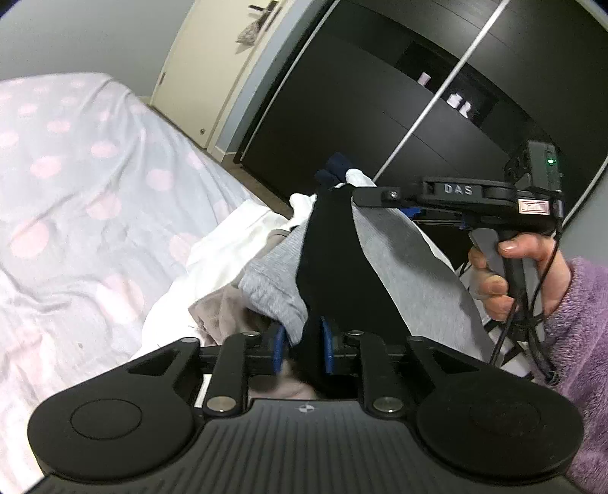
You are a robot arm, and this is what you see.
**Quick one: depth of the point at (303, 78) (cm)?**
123.7cm

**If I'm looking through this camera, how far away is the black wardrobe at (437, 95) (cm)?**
105.4cm

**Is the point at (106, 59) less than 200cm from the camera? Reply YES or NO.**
YES

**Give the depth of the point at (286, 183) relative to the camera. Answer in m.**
1.491m

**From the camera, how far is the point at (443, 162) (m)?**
1.154m

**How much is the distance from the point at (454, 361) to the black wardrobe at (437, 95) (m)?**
1.352m

